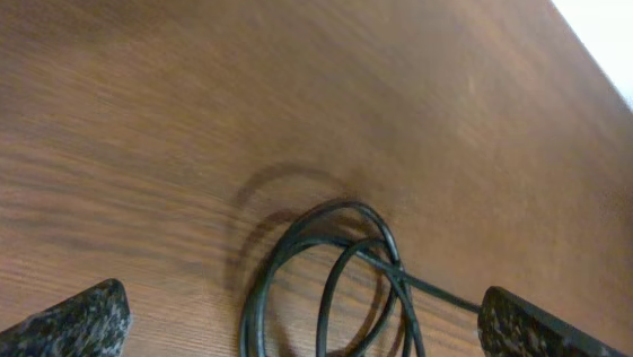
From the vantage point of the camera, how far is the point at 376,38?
0.271 meters

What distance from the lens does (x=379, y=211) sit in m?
0.260

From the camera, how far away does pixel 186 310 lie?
18.0cm

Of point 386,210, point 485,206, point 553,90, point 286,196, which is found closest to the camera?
point 286,196

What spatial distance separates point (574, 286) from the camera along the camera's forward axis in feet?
1.416

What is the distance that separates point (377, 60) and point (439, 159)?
0.097m

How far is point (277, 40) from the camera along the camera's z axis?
22.2 cm

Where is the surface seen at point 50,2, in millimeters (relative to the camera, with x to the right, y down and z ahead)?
(-117, -77, 156)

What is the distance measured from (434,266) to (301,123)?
15.8 cm

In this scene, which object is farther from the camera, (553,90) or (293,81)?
(553,90)

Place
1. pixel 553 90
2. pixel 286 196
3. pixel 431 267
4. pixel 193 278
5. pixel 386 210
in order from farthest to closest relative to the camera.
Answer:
pixel 553 90
pixel 431 267
pixel 386 210
pixel 286 196
pixel 193 278

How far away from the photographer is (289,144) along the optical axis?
222 mm

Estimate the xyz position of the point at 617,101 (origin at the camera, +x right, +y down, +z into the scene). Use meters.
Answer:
(0.471, -0.121, 0.572)

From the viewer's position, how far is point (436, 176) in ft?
0.981

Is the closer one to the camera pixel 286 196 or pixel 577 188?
pixel 286 196

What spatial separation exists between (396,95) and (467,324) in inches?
7.85

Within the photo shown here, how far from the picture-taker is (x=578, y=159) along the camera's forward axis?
46.6 centimetres

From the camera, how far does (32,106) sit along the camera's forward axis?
0.150 m

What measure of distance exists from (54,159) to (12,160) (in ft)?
0.046

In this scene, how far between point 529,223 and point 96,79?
1.311 ft

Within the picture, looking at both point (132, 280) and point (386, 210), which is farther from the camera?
point (386, 210)

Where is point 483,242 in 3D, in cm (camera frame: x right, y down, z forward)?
(15.0, 5.7, 33.1)

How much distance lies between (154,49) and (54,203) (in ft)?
0.281
